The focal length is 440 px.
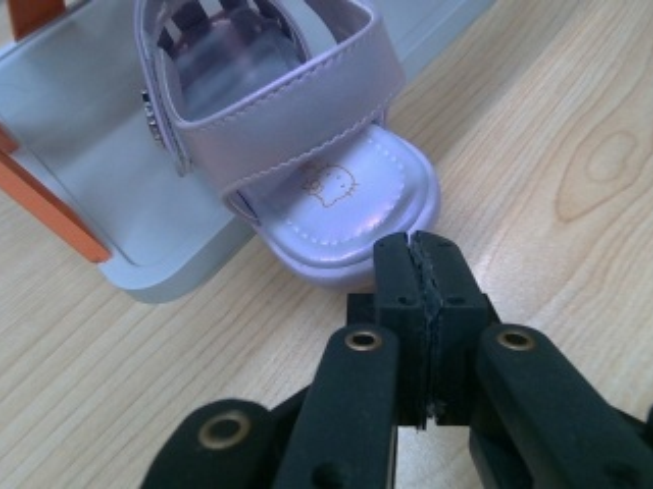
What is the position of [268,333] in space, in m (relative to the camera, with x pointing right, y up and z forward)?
(-0.019, -0.030, 0.152)

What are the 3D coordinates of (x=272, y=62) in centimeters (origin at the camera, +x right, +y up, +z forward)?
(-1.8, 6.2, 15.3)

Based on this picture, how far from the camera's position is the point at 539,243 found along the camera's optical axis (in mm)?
138

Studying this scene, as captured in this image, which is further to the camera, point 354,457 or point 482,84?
point 482,84

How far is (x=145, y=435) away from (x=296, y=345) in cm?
5.6

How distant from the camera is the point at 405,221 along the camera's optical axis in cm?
10.4

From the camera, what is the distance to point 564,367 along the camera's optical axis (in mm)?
61

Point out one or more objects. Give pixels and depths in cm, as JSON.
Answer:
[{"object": "lilac sandal", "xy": [327, 192], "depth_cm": 11.5}]

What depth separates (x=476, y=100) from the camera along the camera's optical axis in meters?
0.177

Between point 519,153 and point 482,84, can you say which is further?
point 482,84

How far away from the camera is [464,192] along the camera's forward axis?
15.6 centimetres

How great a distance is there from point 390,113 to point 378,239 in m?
0.106

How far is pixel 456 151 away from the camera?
6.58 inches

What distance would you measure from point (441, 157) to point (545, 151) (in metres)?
0.038

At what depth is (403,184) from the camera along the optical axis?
0.337 ft

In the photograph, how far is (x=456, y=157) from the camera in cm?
16.6

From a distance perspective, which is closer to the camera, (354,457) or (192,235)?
(354,457)

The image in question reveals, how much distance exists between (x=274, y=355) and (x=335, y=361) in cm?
8.6
